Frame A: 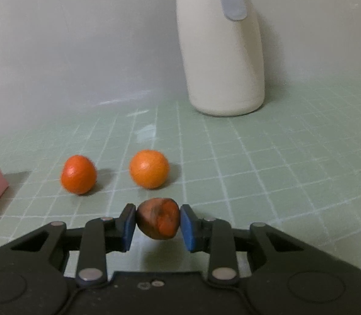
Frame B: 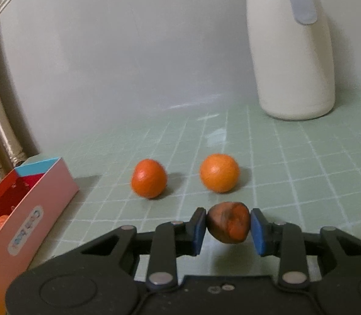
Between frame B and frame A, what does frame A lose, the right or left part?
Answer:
left
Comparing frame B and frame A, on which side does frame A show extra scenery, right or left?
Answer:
right
